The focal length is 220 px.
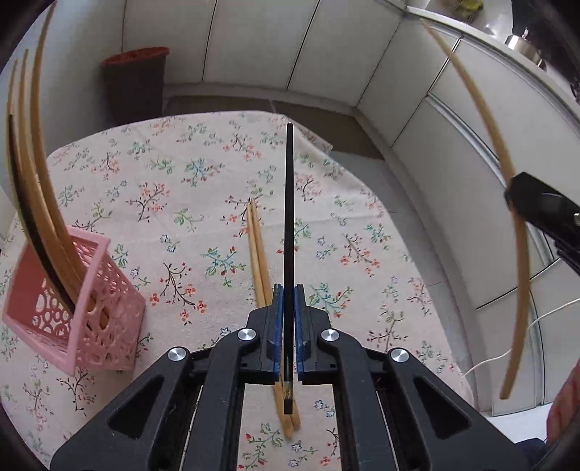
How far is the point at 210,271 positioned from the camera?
200 millimetres

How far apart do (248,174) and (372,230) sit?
0.181 metres

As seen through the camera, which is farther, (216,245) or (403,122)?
(403,122)

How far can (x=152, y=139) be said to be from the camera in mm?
259

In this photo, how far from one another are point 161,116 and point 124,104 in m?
0.195

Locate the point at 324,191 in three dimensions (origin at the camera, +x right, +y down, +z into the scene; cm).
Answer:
(4.9, -6.4, 30.7)

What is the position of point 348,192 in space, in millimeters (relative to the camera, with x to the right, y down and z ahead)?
(86, -66, 320)

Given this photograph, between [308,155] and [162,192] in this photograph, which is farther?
[308,155]

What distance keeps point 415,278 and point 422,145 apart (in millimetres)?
676

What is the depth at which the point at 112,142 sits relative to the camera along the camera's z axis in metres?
0.239

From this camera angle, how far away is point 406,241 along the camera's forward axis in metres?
0.695

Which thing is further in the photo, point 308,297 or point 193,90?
point 193,90

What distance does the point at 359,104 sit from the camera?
3.339 feet

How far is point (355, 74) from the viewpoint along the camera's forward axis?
85.6 centimetres

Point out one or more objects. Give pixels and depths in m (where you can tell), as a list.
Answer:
- white cable (549, 313)
- black chopstick (289, 203)
- floral tablecloth (189, 174): 0.250 m
- pink lattice basket (109, 326): 0.097 m

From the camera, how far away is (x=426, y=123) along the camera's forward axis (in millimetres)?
647

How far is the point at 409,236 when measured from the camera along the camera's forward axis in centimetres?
71.7

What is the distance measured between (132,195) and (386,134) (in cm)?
100.6
